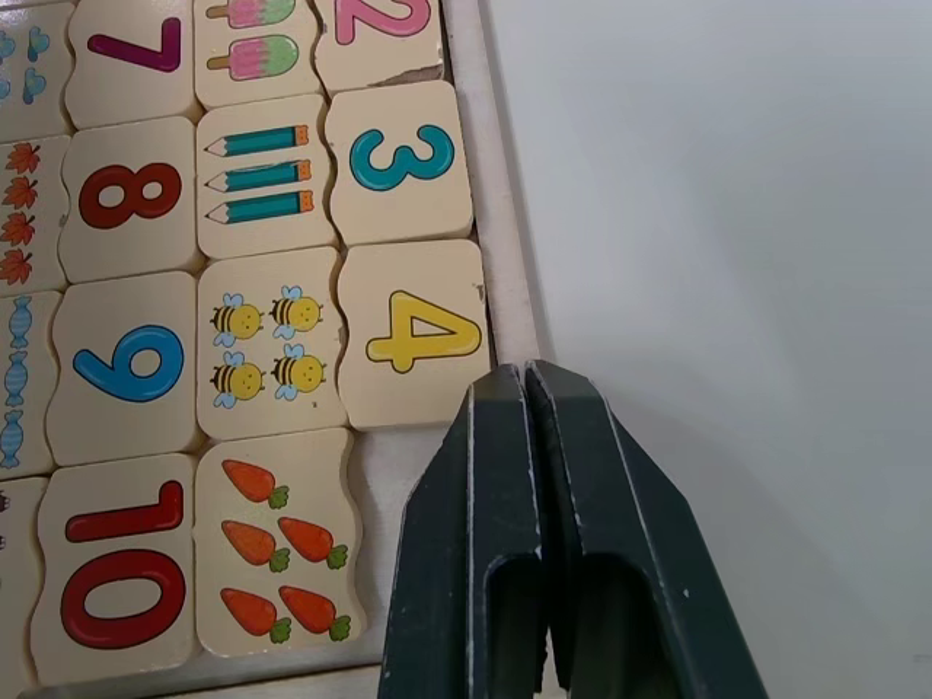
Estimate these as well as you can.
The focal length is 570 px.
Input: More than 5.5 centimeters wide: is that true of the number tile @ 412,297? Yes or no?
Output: No.
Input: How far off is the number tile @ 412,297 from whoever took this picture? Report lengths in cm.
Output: 11.1
